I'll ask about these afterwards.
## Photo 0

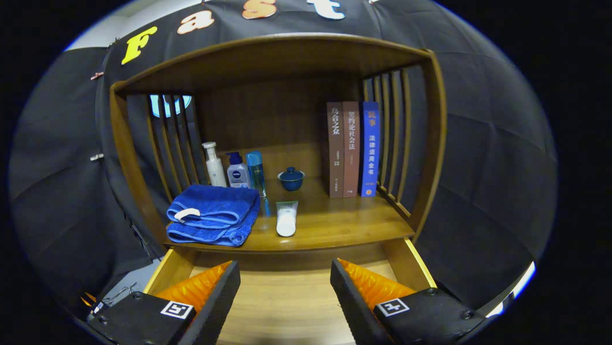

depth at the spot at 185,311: 5 centimeters.
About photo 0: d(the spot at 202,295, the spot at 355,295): 8 centimeters.
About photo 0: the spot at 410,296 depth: 6 centimeters.
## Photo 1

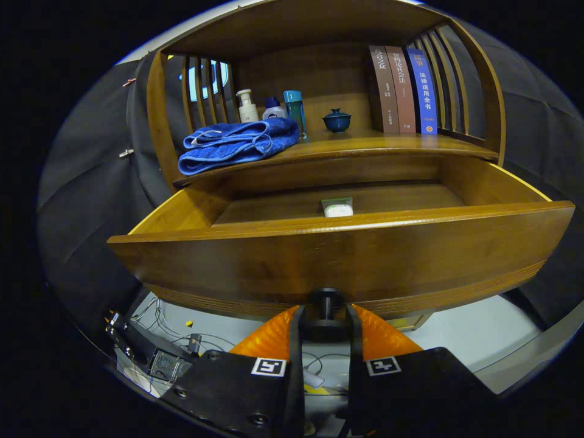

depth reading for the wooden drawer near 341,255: 12 centimeters.
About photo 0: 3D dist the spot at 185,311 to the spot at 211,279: 5 centimeters.
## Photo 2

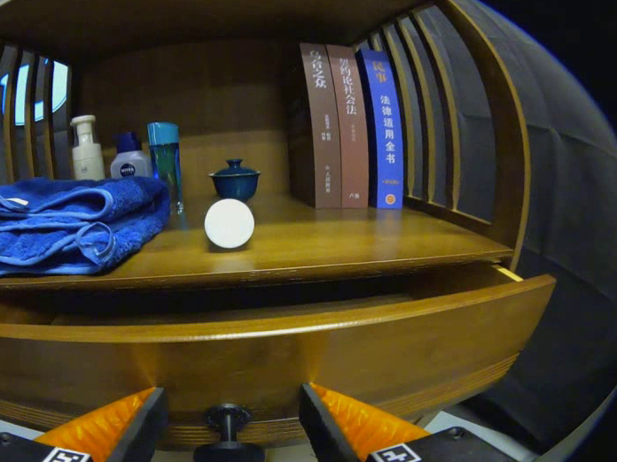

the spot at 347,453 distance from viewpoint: 7 centimeters.
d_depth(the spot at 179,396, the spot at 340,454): 4 centimeters.
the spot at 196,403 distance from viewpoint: 11 centimeters.
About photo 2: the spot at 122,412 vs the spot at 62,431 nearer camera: The spot at 62,431.
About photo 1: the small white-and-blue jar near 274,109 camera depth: 42 centimeters.
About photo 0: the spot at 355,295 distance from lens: 8 centimeters.
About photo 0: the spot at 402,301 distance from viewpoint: 6 centimeters.
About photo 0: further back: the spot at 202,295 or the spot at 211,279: The spot at 211,279.
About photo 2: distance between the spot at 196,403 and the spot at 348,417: 7 centimeters.
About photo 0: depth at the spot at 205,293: 7 centimeters.
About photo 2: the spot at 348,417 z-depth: 9 centimeters.
